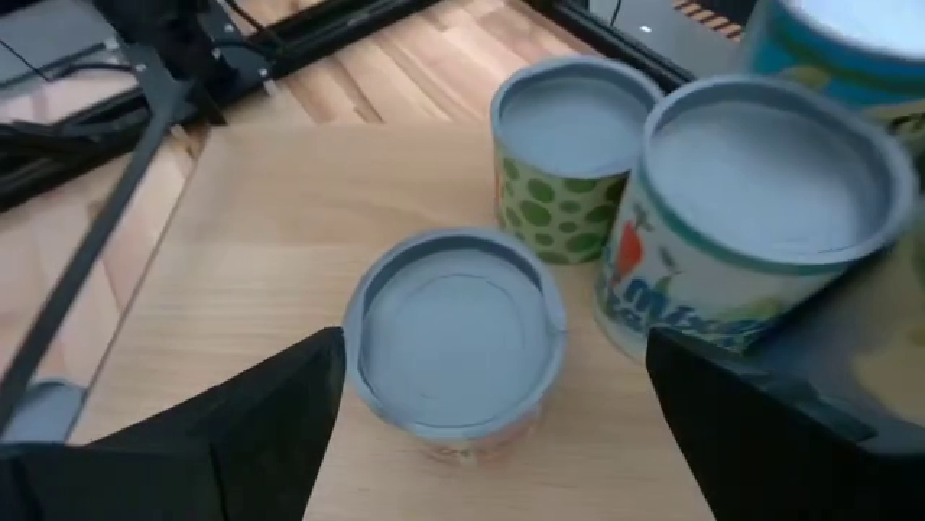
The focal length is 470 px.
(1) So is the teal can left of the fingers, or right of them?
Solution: Right, as far as I can tell.
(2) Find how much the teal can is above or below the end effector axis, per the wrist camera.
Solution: Should be 6.6 cm up.
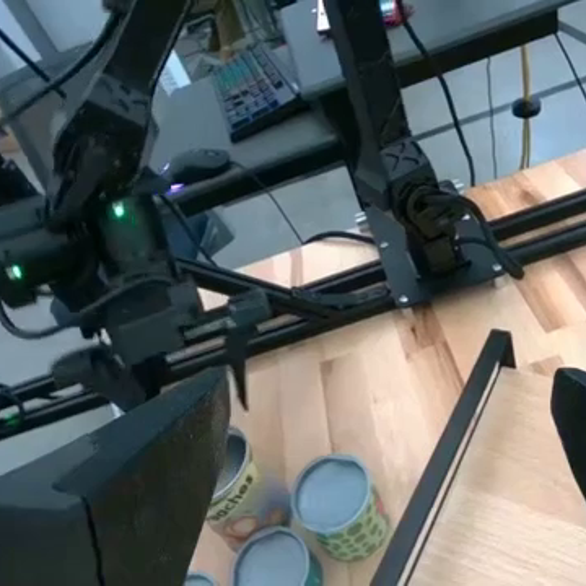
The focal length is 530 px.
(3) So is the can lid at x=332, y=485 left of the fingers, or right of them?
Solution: Left, as far as I can tell.
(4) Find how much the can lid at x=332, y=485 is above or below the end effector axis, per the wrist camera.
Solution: Should be 23.0 cm down.
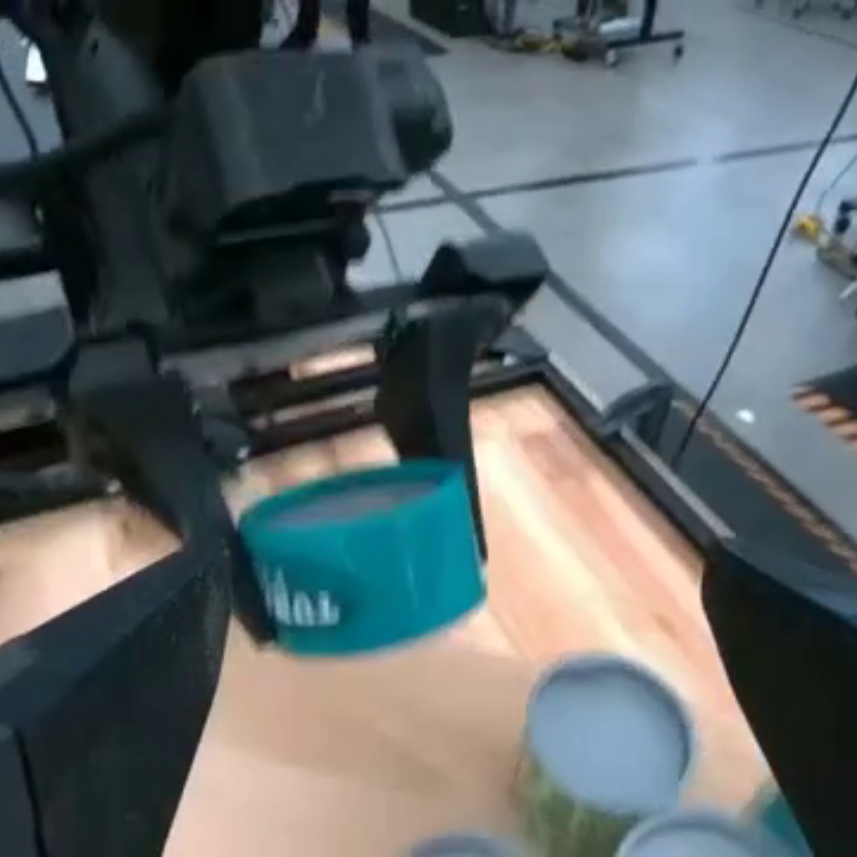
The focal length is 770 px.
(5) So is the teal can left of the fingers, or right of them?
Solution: Left, as far as I can tell.
